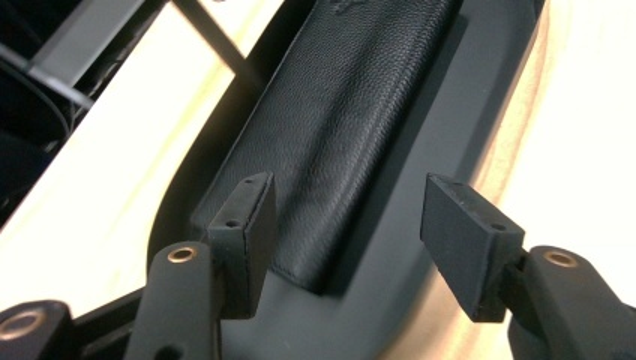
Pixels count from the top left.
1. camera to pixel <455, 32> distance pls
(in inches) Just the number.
7.7
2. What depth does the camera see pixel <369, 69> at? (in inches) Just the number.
7.2
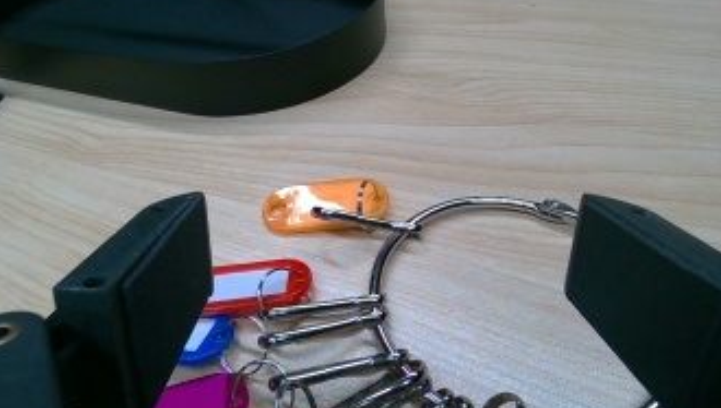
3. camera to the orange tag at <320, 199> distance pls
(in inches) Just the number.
7.0
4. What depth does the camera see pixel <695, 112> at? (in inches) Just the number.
8.1
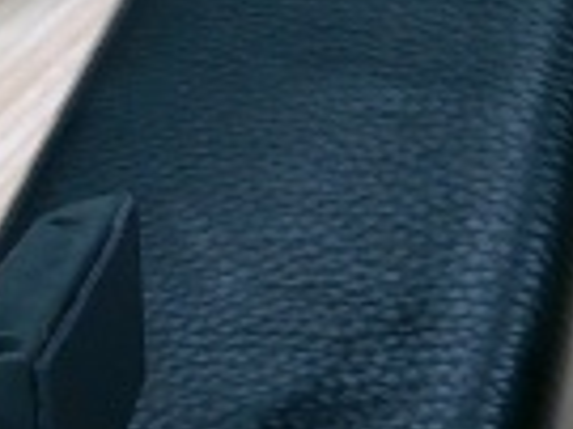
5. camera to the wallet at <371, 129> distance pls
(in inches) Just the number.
5.7
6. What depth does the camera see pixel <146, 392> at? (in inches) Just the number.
5.1
